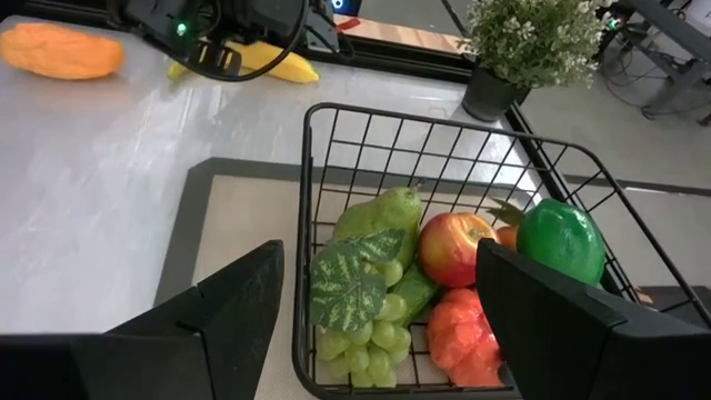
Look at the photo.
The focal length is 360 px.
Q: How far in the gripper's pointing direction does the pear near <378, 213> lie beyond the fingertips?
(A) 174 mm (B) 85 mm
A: A
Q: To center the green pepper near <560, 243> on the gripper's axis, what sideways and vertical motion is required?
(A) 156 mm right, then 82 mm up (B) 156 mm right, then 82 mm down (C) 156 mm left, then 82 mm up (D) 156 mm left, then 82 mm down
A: B
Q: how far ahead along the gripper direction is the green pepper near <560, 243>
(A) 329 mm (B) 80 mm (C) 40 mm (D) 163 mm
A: D
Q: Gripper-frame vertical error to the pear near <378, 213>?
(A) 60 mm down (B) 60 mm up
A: A
